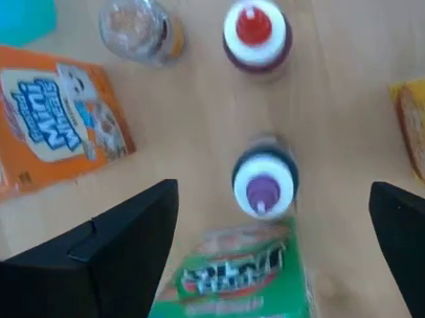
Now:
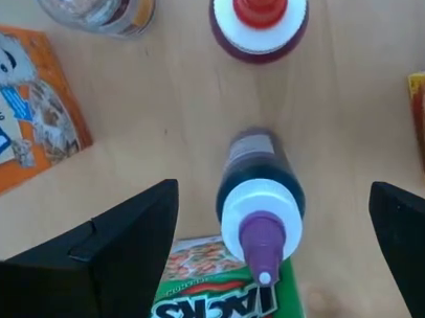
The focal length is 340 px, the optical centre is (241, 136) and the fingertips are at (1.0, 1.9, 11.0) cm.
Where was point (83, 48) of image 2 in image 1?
[132, 76]
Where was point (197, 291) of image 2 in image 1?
[220, 260]
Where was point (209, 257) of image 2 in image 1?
[231, 240]
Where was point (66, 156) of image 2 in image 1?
[117, 157]
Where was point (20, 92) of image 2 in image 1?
[87, 107]
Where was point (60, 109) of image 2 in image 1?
[113, 122]
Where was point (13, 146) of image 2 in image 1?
[82, 144]
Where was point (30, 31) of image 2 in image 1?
[93, 65]
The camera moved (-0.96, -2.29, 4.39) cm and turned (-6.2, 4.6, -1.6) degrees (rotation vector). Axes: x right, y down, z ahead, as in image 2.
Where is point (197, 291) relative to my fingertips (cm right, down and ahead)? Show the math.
Match in image 1: (220, 260)
Lens distortion: small
Without the rotation = (220, 260) rotated by (6.2, -4.6, 1.6) degrees = (191, 220)
Parallax in y = 220 − 291 = -71 px
Pixels from centre = 220 − 136 = 84 px
Depth = (focal length × move down − pixels from centre × move ahead) / parallax = (340 × (-2.29) − 84 × 4.39) / (-71) = (-778.6 − 368.76) / (-71) = -1147.36 / (-71) = 16.2 cm
Right of the camera = (x − centre x) × depth / focal length = (197 − 241) × 16.2 / 340 = -2.1 cm
Down from the camera = (y − centre y) × depth / focal length = (291 − 136) × 16.2 / 340 = 7.4 cm
Offset = (right, down, depth) − fingertips = (-2.1, 7.4, 16.2) − (1.0, 1.9, 11.0) = (-3.1, 5.5, 5.2) cm
Between the fingers? no
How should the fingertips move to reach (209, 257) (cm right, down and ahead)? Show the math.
Match in image 1: (231, 240)
Lens distortion: small
Without the rotation = (231, 240) rotated by (6.2, -4.6, 1.6) degrees = (202, 201)
Parallax in y = 201 − 257 = -56 px
Pixels from centre = 201 − 136 = 65 px
Depth = (focal length × move down − pixels from centre × move ahead) / parallax = (340 × (-2.29) − 65 × 4.39) / (-56) = (-778.6 − 285.35) / (-56) = -1063.95 / (-56) = 19.0 cm
Right of the camera = (x − centre x) × depth / focal length = (209 − 241) × 19.0 / 340 = -1.8 cm
Down from the camera = (y − centre y) × depth / focal length = (257 − 136) × 19.0 / 340 = 6.8 cm
Offset = (right, down, depth) − fingertips = (-1.8, 6.8, 19.0) − (1.0, 1.9, 11.0) = (-2.8, 4.9, 8.0) cm
Between the fingers? no
